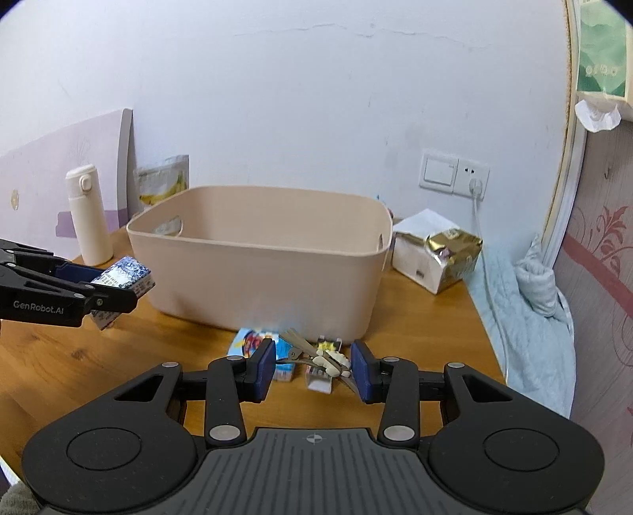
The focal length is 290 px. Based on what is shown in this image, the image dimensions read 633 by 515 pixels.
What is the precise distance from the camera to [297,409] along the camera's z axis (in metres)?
0.248

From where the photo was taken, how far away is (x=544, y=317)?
0.449 metres

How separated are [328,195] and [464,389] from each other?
1.245 ft

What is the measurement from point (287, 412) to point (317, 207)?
0.964ft

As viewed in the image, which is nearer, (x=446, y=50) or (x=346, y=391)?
(x=346, y=391)

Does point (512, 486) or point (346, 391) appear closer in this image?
point (512, 486)

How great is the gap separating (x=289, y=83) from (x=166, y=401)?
0.698 m

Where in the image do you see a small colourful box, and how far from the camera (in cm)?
[245,342], 28.6 cm

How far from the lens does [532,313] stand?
0.447 metres

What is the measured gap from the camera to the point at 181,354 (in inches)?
11.51

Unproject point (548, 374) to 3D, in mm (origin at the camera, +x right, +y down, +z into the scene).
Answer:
(385, 157, 355)

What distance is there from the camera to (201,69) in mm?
566

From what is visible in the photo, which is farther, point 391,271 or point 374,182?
point 374,182

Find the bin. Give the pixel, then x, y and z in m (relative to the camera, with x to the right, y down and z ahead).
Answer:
[261,258], at (-0.045, -0.018, 0.252)

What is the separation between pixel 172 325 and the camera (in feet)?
1.082

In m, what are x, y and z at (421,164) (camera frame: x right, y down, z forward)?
(0.250, -0.266, 0.624)

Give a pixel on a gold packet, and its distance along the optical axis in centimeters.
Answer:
(435, 254), 40.5 centimeters

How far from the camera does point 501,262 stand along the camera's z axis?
0.510m

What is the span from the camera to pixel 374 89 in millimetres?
553

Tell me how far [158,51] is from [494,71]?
856 millimetres

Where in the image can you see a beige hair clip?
(321,357)
